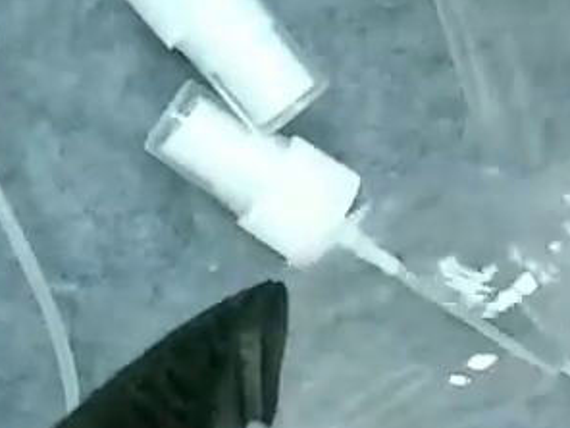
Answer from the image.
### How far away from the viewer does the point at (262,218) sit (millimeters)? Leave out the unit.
179

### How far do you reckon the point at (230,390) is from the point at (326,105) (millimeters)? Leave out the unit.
88

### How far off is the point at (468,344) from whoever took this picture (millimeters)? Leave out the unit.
205

